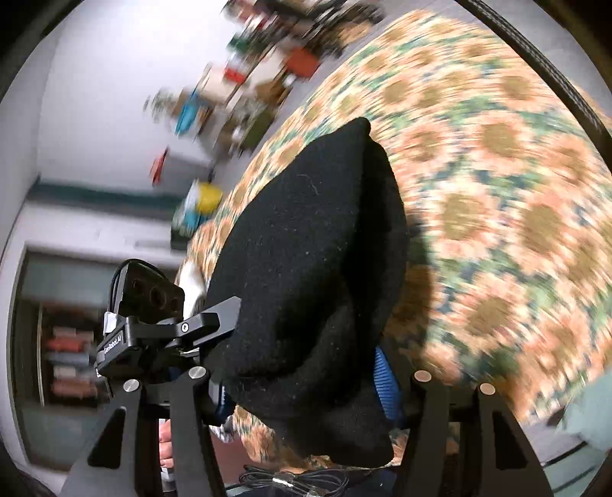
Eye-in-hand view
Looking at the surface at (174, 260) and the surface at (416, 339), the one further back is the surface at (174, 260).
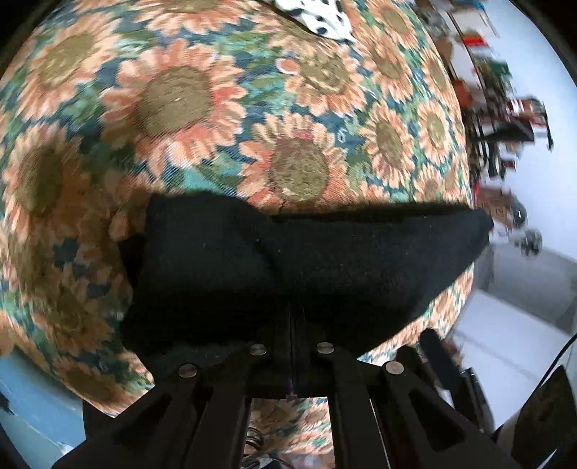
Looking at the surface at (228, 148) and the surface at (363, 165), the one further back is the surface at (363, 165).
